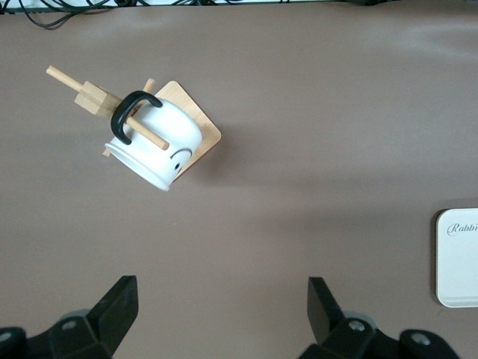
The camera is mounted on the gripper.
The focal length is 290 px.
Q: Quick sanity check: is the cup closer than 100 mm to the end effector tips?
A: No
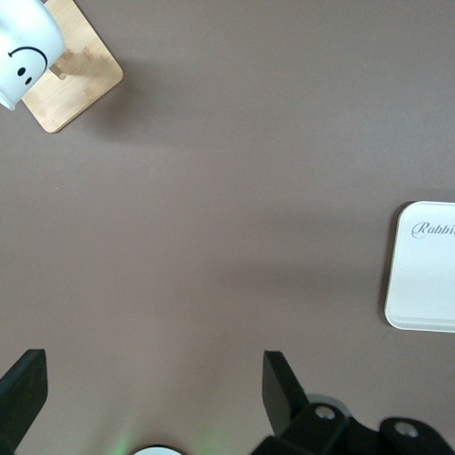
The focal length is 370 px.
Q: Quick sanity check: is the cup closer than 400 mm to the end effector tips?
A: Yes
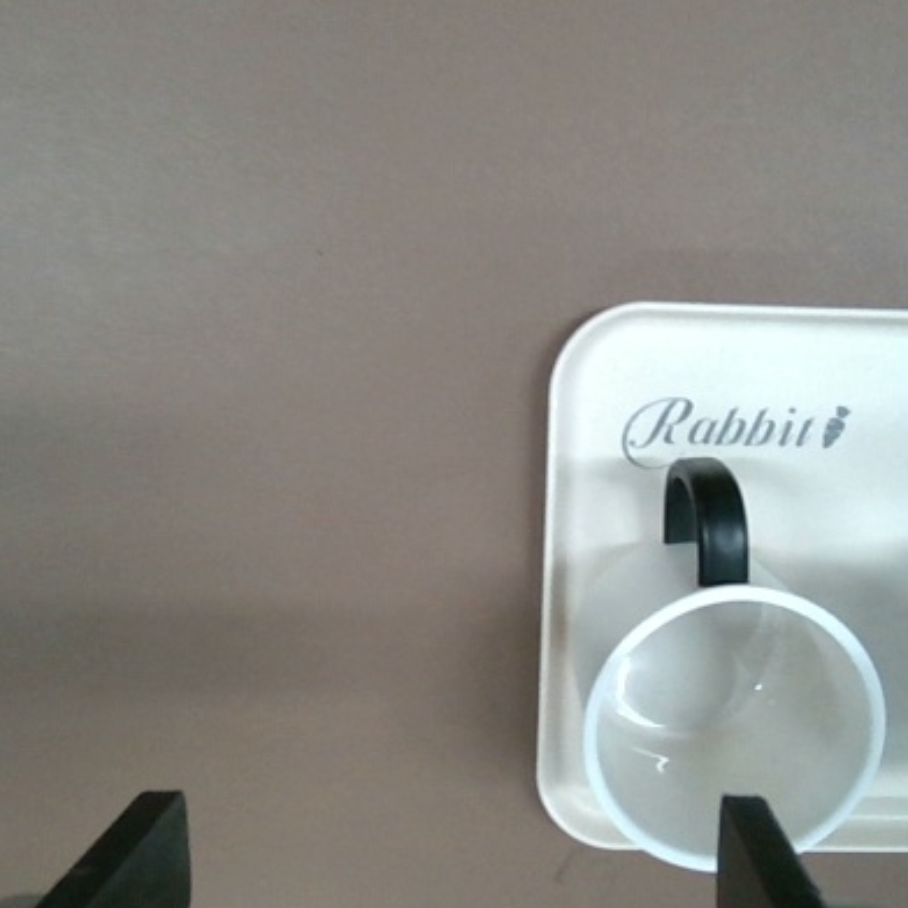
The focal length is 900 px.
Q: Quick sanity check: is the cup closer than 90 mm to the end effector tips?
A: No
